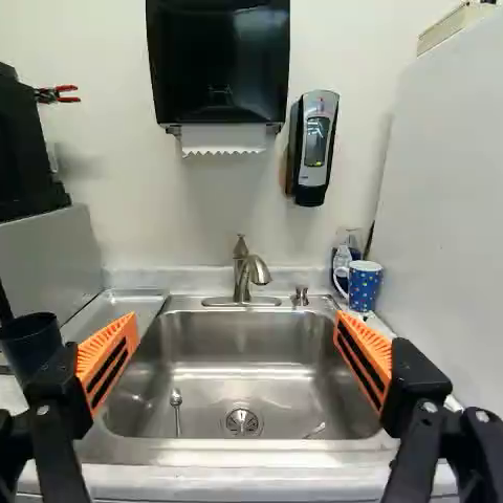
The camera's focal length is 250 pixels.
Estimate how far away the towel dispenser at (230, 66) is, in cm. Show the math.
True span: about 28.9 cm
Endpoints: (150, 66), (288, 66)
Apparent span = 288 - 150 = 138 px
Depth = focal length * true span / apparent span = 250 * 28.9 / 138 = 52.4 cm
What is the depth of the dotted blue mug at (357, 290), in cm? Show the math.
True span: about 15.2 cm
Endpoints: (355, 310), (361, 260)
Apparent span = sqrt((361 - 355)^2 + (310 - 260)^2) = 50 px
Depth = focal length * true span / apparent span = 250 * 15.2 / 50 = 76.0 cm
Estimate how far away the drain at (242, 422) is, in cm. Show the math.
True span: about 9.6 cm
Endpoints: (224, 422), (260, 422)
Apparent span = 260 - 224 = 36 px
Depth = focal length * true span / apparent span = 250 * 9.6 / 36 = 66.7 cm
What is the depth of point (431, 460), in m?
0.086
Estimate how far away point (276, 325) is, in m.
0.788
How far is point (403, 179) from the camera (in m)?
0.646
